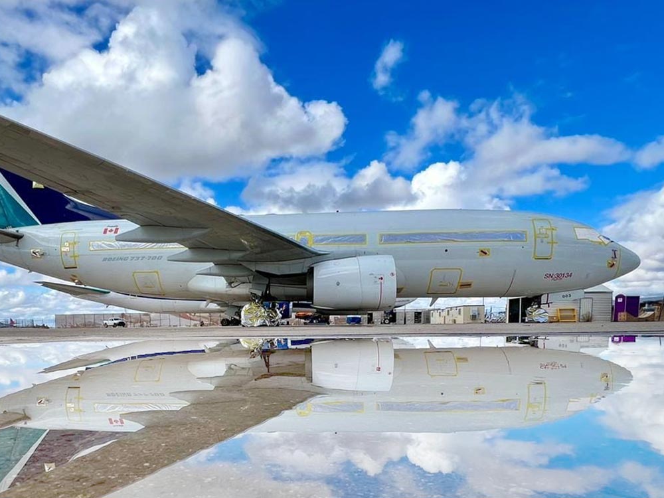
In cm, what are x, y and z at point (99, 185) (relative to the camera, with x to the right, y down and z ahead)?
(-372, -101, 650)

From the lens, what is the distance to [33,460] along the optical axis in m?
1.28

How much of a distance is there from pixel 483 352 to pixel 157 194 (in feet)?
17.7

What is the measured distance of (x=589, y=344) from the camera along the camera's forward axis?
495 centimetres

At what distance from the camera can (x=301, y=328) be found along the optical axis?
35.5 feet

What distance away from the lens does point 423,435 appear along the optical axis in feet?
5.02

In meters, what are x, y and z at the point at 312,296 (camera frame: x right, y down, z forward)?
(-0.48, 1.16, 10.11)

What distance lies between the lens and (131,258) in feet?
36.3

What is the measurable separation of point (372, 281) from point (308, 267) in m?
1.69

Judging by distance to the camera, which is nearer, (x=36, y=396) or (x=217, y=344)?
(x=36, y=396)

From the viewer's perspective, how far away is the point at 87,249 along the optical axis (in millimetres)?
11183

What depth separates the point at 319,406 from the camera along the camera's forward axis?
1920 millimetres

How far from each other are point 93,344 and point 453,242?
308 inches

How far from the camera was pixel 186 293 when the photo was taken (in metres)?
11.7

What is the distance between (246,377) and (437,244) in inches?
317

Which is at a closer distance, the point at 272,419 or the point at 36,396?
the point at 272,419

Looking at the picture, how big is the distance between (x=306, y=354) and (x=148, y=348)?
7.19 feet

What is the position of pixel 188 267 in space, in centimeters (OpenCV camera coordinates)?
(-388, 52, 1112)

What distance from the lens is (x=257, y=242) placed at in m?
8.67

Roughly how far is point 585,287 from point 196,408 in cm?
1148

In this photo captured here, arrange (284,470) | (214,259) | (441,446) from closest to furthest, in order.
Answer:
(284,470)
(441,446)
(214,259)

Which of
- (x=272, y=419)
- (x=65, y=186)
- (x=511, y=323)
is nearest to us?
(x=272, y=419)

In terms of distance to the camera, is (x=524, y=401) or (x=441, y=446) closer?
(x=441, y=446)
